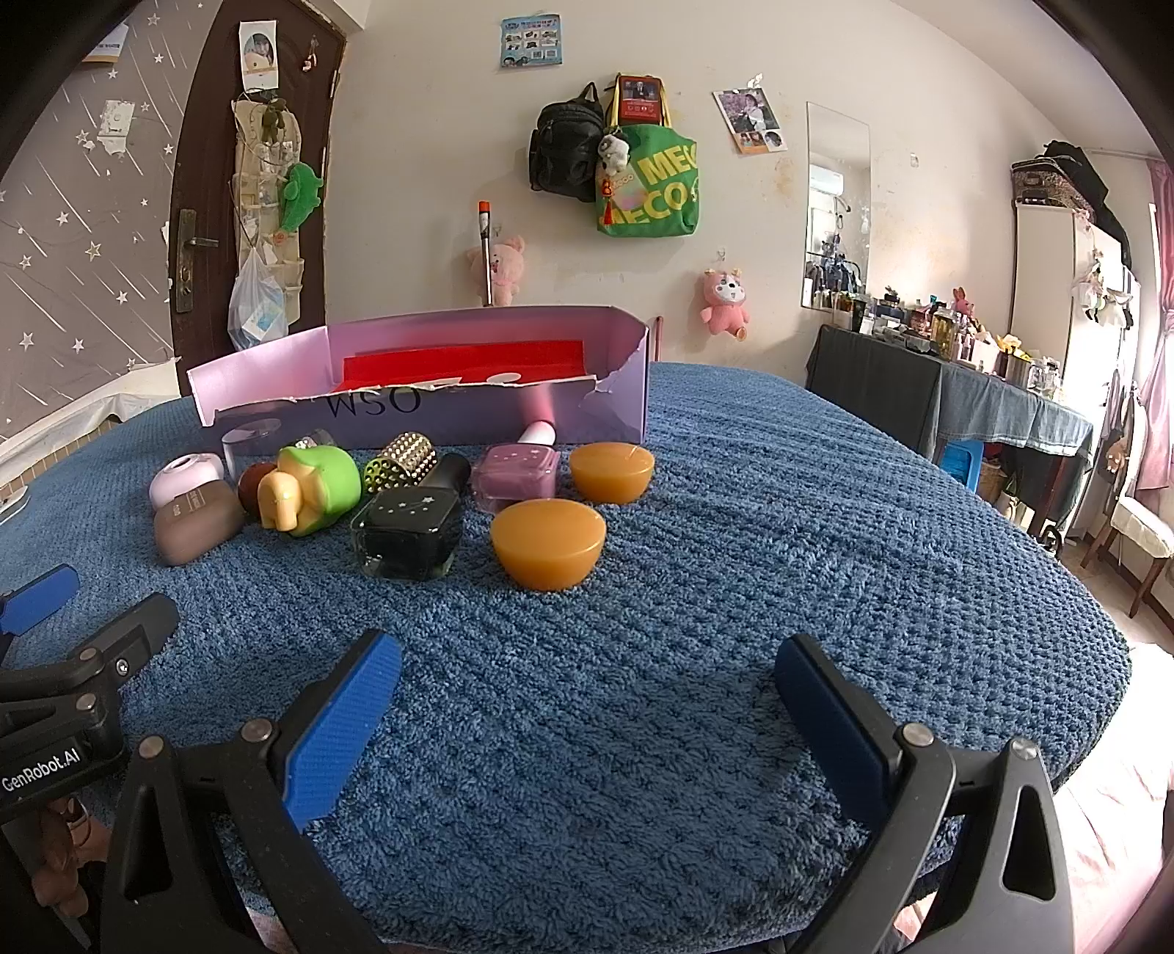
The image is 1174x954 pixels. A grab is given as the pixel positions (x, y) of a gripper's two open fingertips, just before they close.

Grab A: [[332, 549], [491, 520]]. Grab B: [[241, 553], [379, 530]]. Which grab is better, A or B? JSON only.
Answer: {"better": "A", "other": "finger_hits_object"}

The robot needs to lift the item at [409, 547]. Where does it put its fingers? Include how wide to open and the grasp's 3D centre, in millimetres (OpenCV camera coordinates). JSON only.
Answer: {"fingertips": [[353, 576], [466, 514]], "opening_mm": 53, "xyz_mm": [-63, 12, 154]}

